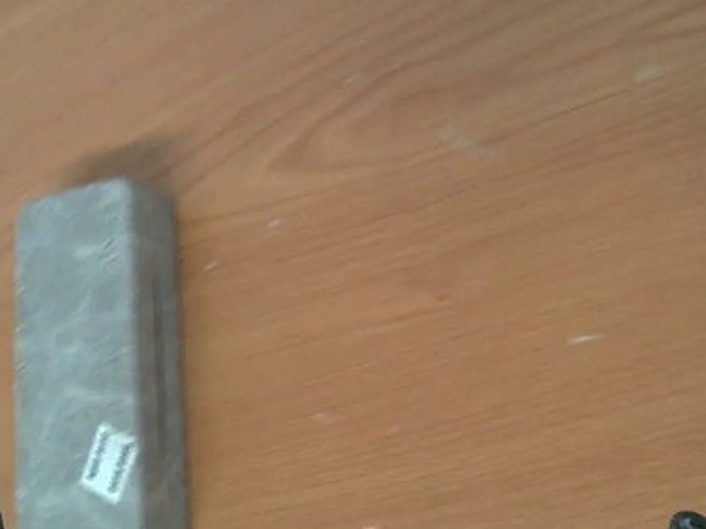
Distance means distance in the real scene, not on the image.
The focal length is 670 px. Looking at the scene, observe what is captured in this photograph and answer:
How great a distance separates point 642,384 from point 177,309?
0.188 m

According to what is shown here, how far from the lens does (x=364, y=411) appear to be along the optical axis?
258 mm

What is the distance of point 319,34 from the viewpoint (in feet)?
0.970

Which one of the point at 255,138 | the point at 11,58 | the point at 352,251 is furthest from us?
the point at 11,58

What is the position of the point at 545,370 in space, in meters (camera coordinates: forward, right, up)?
(0.238, 0.069, -0.038)

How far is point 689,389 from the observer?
0.727 feet

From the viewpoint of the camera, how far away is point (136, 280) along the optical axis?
267mm

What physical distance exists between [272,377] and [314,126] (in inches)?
4.27

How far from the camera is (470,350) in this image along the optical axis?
248 mm

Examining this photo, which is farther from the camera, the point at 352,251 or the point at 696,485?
the point at 352,251

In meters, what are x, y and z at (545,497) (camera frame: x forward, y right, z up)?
(0.230, 0.067, -0.082)

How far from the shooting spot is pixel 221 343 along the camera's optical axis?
285 mm

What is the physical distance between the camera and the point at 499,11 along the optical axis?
269 millimetres

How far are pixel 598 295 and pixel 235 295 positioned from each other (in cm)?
14.6

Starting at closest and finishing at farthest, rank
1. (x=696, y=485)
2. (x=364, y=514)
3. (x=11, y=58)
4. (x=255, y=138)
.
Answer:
1. (x=696, y=485)
2. (x=364, y=514)
3. (x=255, y=138)
4. (x=11, y=58)

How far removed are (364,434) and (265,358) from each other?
0.053 metres

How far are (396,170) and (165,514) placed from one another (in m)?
0.167

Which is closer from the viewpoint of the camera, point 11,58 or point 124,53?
point 124,53

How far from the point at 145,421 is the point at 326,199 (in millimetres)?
117

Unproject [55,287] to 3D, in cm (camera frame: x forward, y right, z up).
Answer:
(27.8, -12.8, -1.0)

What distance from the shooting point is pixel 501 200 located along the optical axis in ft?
0.836

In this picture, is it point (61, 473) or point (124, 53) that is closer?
point (61, 473)

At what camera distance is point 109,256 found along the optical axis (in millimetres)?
271
